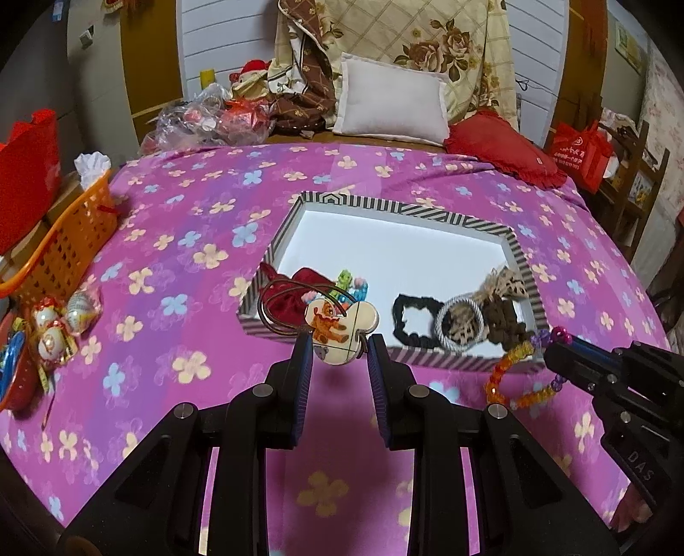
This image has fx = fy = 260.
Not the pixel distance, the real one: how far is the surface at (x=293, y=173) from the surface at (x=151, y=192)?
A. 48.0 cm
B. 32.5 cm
B
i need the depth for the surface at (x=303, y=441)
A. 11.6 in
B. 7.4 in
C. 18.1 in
B
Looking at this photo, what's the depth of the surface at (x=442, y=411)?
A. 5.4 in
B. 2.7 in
B
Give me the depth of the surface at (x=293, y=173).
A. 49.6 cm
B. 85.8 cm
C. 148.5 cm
A
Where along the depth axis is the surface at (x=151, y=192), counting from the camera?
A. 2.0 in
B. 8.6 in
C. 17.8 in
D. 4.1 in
C
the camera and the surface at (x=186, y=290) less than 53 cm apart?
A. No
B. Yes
B
